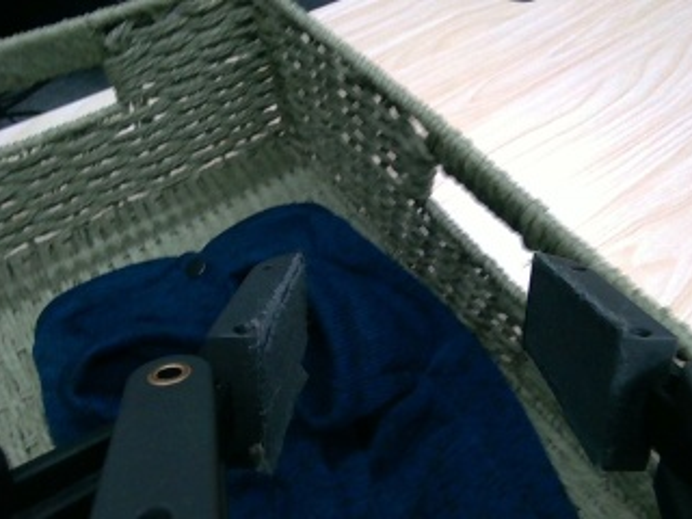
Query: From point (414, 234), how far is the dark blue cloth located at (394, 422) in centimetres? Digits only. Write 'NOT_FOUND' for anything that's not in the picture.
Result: 9.3
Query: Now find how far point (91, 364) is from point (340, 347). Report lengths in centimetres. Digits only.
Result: 9.4
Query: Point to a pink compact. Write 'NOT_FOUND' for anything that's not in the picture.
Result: NOT_FOUND
